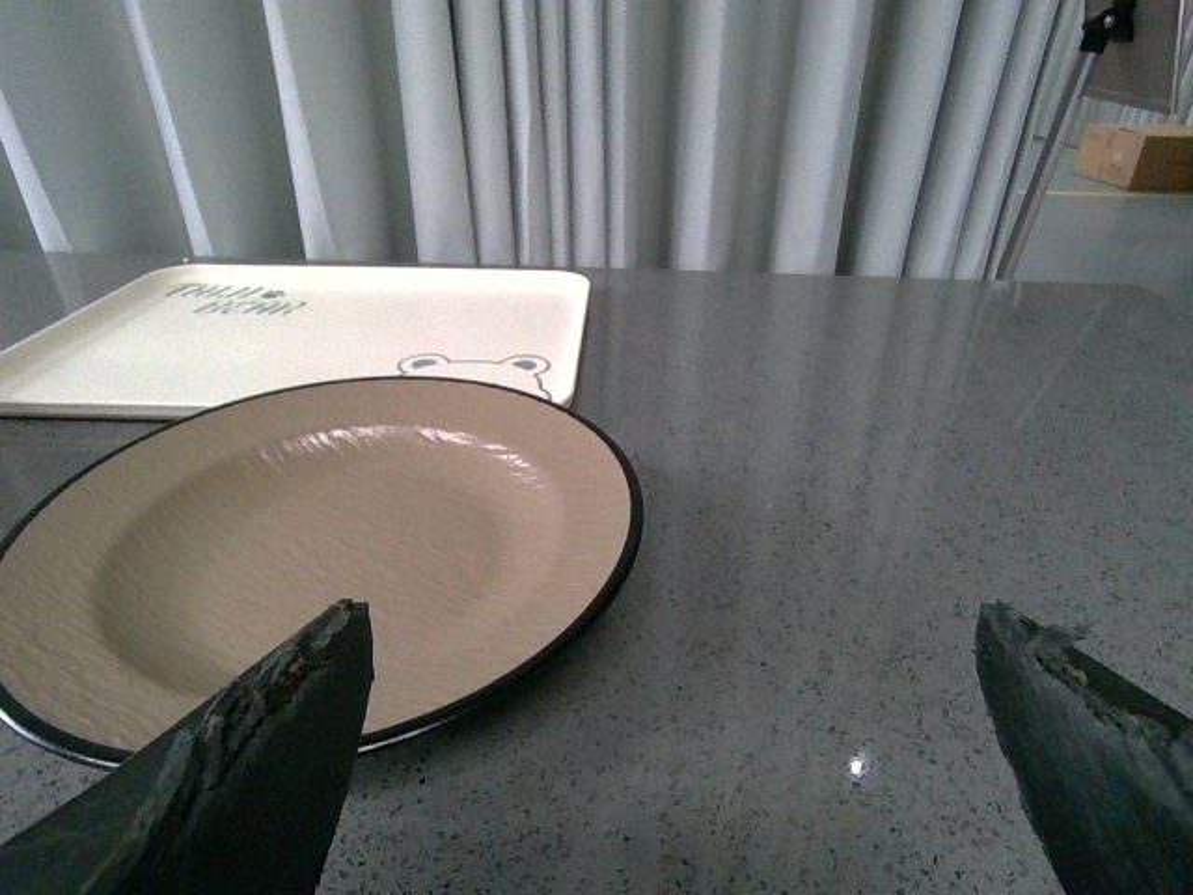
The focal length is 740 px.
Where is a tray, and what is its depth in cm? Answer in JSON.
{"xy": [280, 338], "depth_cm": 54.5}
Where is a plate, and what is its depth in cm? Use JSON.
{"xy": [280, 539], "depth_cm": 30.6}
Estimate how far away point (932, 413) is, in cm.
45.6
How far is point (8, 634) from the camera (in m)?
0.218
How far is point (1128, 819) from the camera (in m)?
0.074
